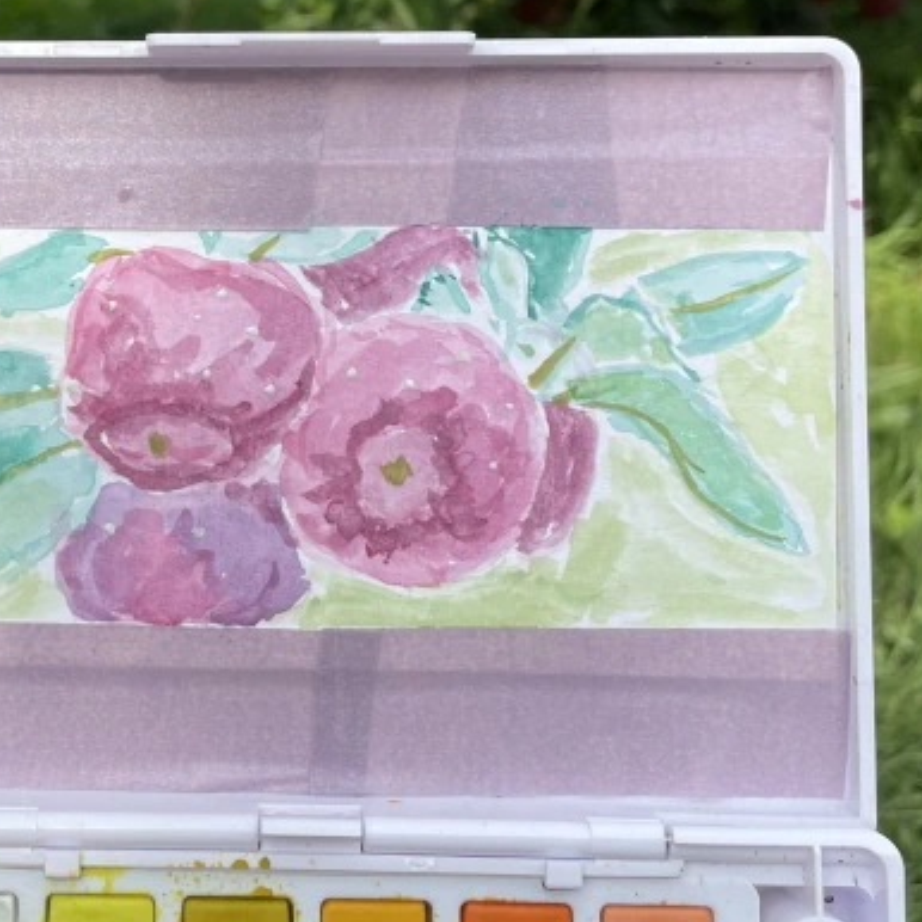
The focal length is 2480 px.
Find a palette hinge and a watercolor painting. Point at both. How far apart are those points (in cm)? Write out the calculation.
Palette hinge: pixel (519, 839), depth ≈ 34.4 cm
Watercolor painting: pixel (321, 428), depth ≈ 36.0 cm
Offset across the image ≈ 6.2 cm
Depth offset = 36.0 - 34.4 = 1.6 cm
Distance = √(offset across the image² + depth offset²) = √(6.2² + 1.6²) = 6.4 cm
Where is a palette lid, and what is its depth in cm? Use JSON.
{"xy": [318, 438], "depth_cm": 36.0}
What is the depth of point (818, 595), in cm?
35.1
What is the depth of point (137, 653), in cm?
35.6
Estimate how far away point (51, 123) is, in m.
0.361
